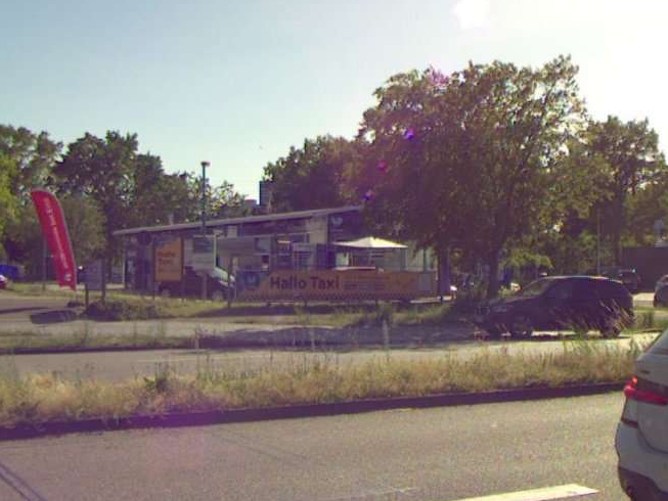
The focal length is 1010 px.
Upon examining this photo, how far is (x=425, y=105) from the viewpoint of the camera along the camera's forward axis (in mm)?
31650

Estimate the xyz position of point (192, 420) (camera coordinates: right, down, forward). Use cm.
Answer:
(-125, 145, 892)

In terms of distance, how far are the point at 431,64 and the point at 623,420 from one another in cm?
3033

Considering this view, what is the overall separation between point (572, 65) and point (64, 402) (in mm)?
27564

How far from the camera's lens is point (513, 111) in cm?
3590

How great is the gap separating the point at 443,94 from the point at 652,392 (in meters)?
31.6

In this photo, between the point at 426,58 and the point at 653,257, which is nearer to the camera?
the point at 426,58

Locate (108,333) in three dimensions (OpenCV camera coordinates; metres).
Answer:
(-4.95, 1.76, 22.06)

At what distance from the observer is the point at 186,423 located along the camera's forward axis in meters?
8.96

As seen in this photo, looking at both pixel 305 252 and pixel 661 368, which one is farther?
pixel 305 252

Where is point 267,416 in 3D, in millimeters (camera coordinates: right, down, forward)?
(-611, 1474, 9297)

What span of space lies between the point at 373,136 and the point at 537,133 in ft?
17.5

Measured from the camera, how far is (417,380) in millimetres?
10821

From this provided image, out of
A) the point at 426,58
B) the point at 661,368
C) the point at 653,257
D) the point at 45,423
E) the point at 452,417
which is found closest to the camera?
the point at 661,368

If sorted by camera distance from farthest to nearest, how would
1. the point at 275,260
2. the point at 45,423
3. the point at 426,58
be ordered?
the point at 275,260
the point at 426,58
the point at 45,423

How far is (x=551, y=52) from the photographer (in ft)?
112

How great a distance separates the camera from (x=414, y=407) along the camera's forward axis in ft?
32.5

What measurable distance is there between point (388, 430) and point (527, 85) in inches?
1020

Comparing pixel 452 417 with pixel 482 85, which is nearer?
pixel 452 417

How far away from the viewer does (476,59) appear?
33.8 meters

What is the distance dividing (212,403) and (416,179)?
22.4m

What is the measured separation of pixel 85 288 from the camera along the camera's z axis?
1473 inches

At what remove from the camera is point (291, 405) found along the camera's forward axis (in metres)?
9.78
